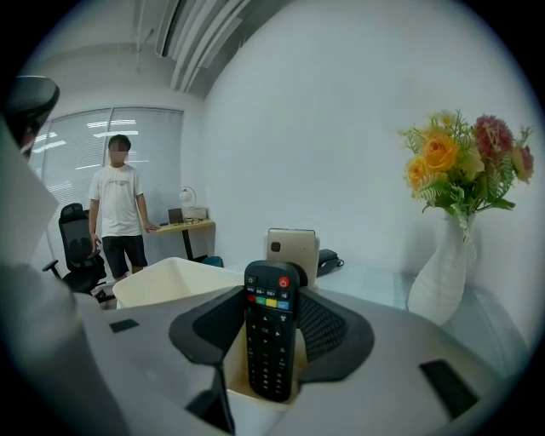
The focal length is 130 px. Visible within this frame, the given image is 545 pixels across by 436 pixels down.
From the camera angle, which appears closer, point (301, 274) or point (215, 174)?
point (301, 274)

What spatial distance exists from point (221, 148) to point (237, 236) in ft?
2.59

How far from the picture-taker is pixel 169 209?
125.8 cm

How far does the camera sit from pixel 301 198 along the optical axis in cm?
52.5

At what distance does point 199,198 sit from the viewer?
5.148ft

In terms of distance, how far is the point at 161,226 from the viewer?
3.760ft

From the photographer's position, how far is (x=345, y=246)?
416 mm

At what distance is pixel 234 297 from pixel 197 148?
2.08m

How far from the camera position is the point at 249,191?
792mm

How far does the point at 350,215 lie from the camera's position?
1.283ft

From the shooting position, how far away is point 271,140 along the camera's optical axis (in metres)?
0.60

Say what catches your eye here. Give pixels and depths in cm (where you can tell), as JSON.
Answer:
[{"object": "black remote control", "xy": [271, 341], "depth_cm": 9.4}, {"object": "cream holder", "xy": [241, 391]}, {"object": "gold phone", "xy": [292, 246], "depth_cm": 10.9}, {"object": "person", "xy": [120, 213]}]

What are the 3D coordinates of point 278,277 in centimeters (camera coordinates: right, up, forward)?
(0.5, -4.4, 9.7)

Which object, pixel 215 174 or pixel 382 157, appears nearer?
pixel 382 157

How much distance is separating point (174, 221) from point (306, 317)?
1670 millimetres

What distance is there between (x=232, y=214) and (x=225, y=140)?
2.095ft

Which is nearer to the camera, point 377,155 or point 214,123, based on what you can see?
point 377,155

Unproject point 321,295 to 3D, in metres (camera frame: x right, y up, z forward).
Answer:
(0.034, -0.051, 0.079)
